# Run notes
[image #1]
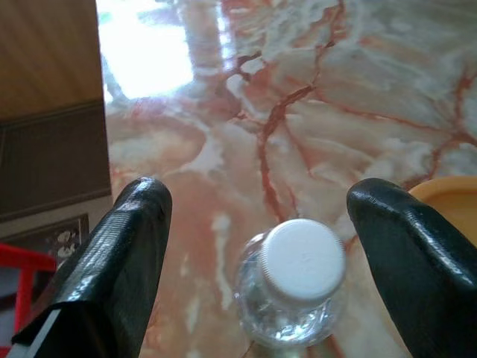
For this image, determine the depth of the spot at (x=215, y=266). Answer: roughly 22.9 centimeters
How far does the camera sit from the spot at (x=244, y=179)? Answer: roughly 26.8 centimeters
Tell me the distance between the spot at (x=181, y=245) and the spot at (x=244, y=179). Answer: roughly 7.8 centimeters
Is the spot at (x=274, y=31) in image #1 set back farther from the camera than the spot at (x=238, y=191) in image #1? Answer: yep
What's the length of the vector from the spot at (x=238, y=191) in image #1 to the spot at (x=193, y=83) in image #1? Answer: roughly 14.6 centimeters
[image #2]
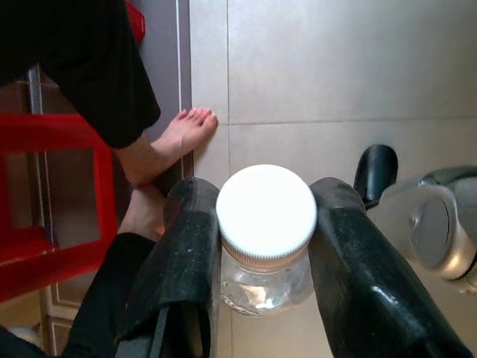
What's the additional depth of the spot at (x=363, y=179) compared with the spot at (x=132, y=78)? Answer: roughly 20.1 centimeters
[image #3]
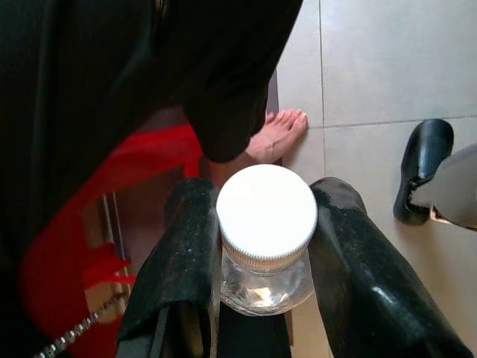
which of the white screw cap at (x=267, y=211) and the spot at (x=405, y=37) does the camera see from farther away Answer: the spot at (x=405, y=37)
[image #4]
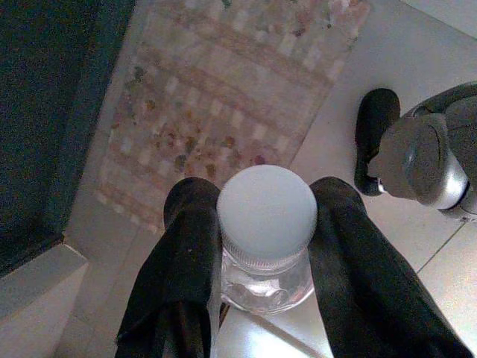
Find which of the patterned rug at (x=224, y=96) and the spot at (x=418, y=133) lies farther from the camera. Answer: the patterned rug at (x=224, y=96)
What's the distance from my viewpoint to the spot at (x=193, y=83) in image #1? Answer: roughly 33.4 centimeters
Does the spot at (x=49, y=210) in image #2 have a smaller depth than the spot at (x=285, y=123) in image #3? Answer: nope
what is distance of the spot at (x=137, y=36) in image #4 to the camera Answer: roughly 63.2 centimeters
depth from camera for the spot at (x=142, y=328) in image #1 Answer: roughly 7.5 centimeters
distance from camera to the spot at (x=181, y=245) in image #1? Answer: roughly 23.8 centimeters
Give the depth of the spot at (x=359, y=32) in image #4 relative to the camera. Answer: roughly 53.8 centimeters
